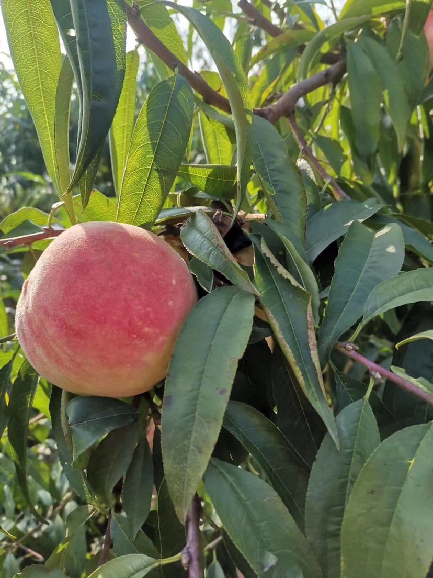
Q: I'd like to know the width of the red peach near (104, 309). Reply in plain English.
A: The estimated width of the red peach near (104, 309) is 76 mm.
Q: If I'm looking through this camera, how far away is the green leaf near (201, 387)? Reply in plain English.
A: From where the picture was taken, the green leaf near (201, 387) is about 331 mm away.
